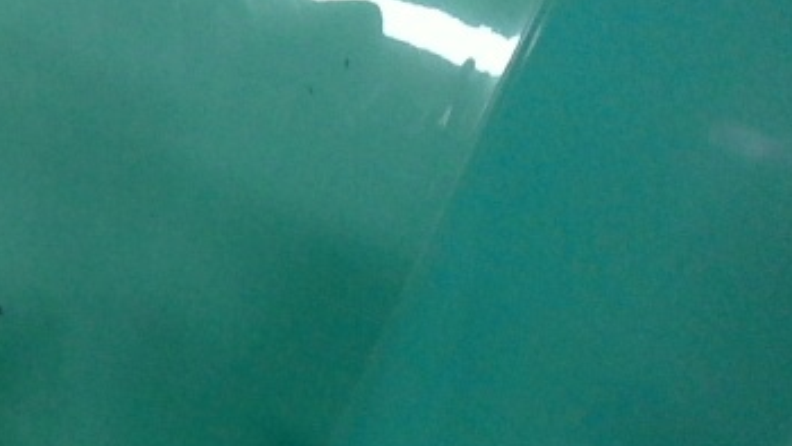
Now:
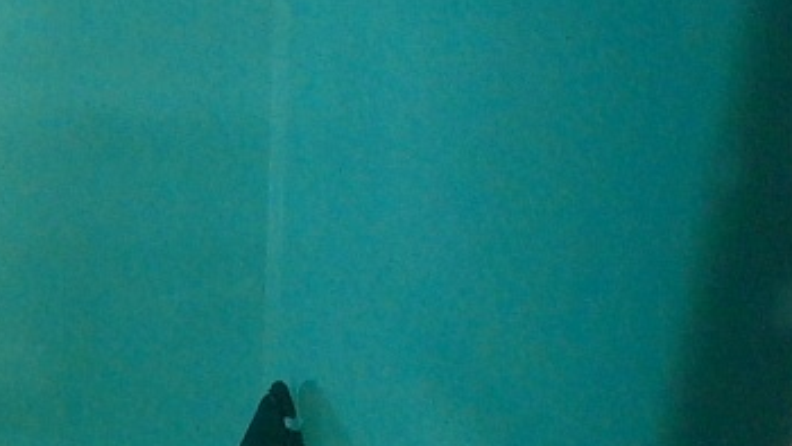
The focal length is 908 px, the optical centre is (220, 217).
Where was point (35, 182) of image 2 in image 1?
[144, 350]
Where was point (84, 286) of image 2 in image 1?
[155, 443]
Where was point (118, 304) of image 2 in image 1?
out of view
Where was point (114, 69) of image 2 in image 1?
[233, 284]
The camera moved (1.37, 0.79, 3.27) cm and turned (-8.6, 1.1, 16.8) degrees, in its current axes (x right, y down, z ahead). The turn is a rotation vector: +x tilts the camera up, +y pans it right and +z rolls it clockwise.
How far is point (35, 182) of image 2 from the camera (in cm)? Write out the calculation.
Match in image 1: (144, 350)
Lens distortion: small
With the camera's turn undone = (144, 350) rotated by (8.6, -1.1, -16.8) degrees = (149, 233)
Disparity in x = 149 - 35 = 114 px
Pixels from centre = 149 - 220 = -71 px
Depth = (focal length · move right - pixels from centre · move ahead) / disparity = (908 · 1.37 - (-71) · 3.27) / 114 = (1243.96 - (-232.17)) / 114 = 1476.13 / 114 = 12.9 cm
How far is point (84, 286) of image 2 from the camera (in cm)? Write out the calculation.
Match in image 1: (155, 443)
Lens distortion: small
With the camera's turn undone = (155, 443) rotated by (8.6, -1.1, -16.8) degrees = (186, 316)
Disparity in x = 186 - 84 = 102 px
Pixels from centre = 186 - 220 = -34 px
Depth = (focal length · move right - pixels from centre · move ahead) / disparity = (908 · 1.37 - (-34) · 3.27) / 102 = (1243.96 - (-111.18)) / 102 = 1355.14 / 102 = 13.3 cm
